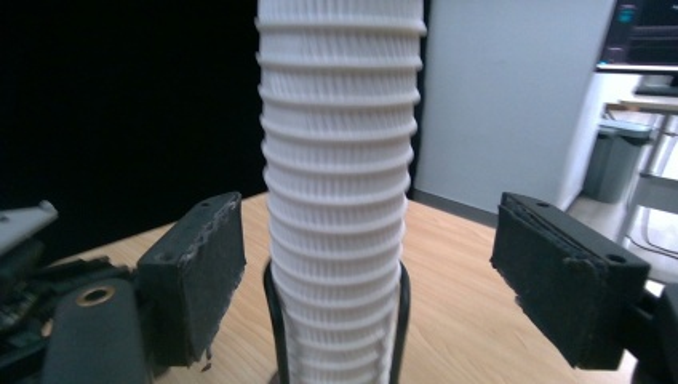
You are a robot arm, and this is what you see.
1. Distance of point (250, 210) relative to point (541, 143), in cm? Roughly is fine.
149
2. Distance of point (590, 79) relative to point (434, 151), in cm? Roughly is fine.
78
3. Distance of point (347, 295) relative to point (149, 202), in cm? Roughly is fine.
111
4. What's farther from the viewpoint: point (590, 79) or point (347, 295)?
point (590, 79)
5. Identify whichever of point (16, 236) and point (541, 143) lies farther from the camera.
point (541, 143)
